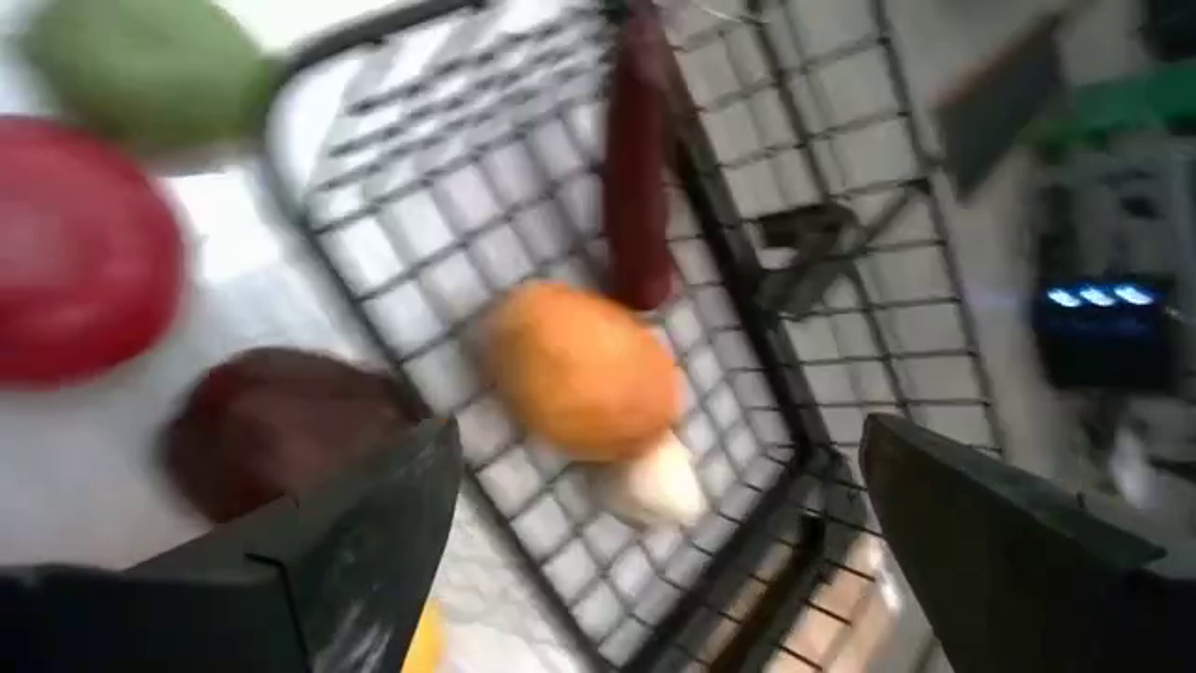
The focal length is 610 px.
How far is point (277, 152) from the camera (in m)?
0.211
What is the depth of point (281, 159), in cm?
21.2
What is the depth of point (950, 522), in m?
0.082
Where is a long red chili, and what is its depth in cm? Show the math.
Position in the image: (636, 169)
Endpoints: (607, 157), (666, 155)
Size in the image = √((666 − 607)² + (157 − 155)²) = 59 px
Physical size ≈ 2.6 cm
Distance from the camera = focal length × physical size / size in the image = 610 × 2.6 / 59 = 26.9 cm
